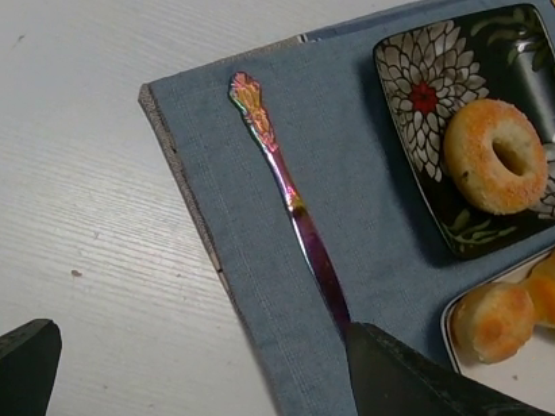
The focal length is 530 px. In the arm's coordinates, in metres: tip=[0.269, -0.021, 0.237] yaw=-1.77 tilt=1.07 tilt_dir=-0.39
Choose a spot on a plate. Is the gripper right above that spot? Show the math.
Plate: pixel (438, 66)
Spot straight below the gripper: (107, 348)
Gap right in the picture ≈ 0.268 m
Gap up in the picture ≈ 0.240 m
Picture right, in the arm's axes = (cos(yaw), sin(yaw)) = (cos(-1.77), sin(-1.77)) = (-0.198, -0.980)
Picture up, in the arm's axes = (-sin(yaw), cos(yaw)) = (0.980, -0.198)
Move = gap right · picture right + gap up · picture up = 0.268 · (-0.198, -0.980) + 0.240 · (0.980, -0.198) = (0.182, -0.310) m
Goal = tip + move = (0.269, -0.021) + (0.182, -0.310) = (0.451, -0.331) m
Length of the move = √(0.182² + (-0.310)²) = 0.359 m
Lined up (within 0.02 m)? 0.359 ≥ 0.02, so no
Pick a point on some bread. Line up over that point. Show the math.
Bread: pixel (492, 323)
Spot straight below the gripper: (107, 348)
Gap right in the picture ≈ 0.266 m
Gap up in the picture ≈ 0.018 m
Picture right, in the arm's axes = (cos(yaw), sin(yaw)) = (cos(-1.77), sin(-1.77)) = (-0.198, -0.980)
Picture up, in the arm's axes = (-sin(yaw), cos(yaw)) = (0.980, -0.198)
Move = gap right · picture right + gap up · picture up = 0.266 · (-0.198, -0.980) + 0.018 · (0.980, -0.198) = (-0.035, -0.264) m
Goal = tip + move = (0.269, -0.021) + (-0.035, -0.264) = (0.234, -0.285) m
Length of the move = √((-0.035)² + (-0.264)²) = 0.266 m
Already lined up (within 0.02 m)? 0.266 ≥ 0.02, so no
